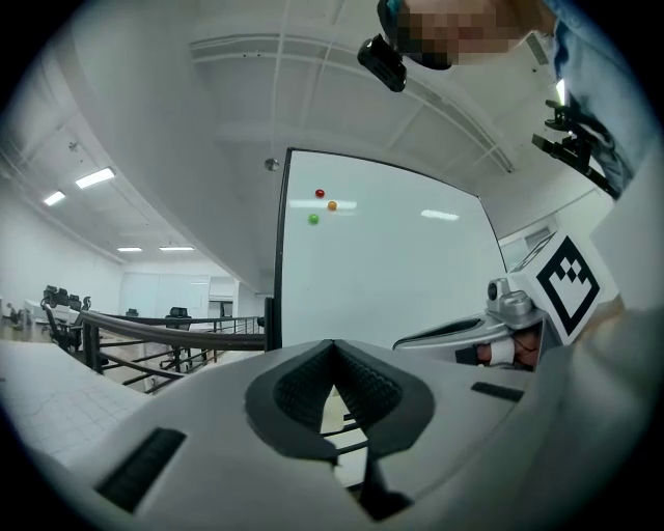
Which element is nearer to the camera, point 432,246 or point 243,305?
point 432,246

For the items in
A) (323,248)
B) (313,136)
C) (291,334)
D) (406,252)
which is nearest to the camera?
(291,334)

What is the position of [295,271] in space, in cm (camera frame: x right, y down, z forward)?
(-9.5, 1.2, 38.4)

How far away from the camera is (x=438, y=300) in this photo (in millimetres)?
456

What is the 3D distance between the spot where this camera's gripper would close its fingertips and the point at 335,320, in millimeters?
273

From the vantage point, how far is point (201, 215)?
1.794 metres

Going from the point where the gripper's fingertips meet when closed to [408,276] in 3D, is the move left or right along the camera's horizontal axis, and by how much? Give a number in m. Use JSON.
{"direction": "right", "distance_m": 0.222}

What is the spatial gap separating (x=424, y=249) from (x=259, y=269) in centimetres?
422.5

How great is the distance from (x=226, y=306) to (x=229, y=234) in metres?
2.232

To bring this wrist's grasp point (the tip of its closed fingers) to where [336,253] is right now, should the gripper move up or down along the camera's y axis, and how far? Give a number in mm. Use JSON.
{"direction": "up", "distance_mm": 89}

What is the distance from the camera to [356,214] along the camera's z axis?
18.75 inches

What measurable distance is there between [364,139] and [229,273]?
3698 mm

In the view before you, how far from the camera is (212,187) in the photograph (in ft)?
5.937

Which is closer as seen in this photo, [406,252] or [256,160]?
[406,252]

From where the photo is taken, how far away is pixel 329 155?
0.540 metres

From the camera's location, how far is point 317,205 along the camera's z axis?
0.455 metres

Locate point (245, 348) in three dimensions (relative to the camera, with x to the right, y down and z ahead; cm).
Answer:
(-41.1, 38.6, 62.5)

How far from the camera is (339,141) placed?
6.781 ft

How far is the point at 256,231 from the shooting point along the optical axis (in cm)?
315.6

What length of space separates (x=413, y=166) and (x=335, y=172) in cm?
296.5

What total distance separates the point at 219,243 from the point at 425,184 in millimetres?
2983

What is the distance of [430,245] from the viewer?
0.514 metres

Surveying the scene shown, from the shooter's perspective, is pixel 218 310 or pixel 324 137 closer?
pixel 324 137

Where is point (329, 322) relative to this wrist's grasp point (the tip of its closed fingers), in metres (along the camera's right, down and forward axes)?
(-0.018, 0.081, 0.257)

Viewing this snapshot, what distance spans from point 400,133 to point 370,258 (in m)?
2.723

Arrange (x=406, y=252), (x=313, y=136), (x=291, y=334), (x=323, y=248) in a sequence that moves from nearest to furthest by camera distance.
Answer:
(x=291, y=334), (x=323, y=248), (x=406, y=252), (x=313, y=136)

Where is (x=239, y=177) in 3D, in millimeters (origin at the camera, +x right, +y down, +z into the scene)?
(-1553, -1466, 2149)
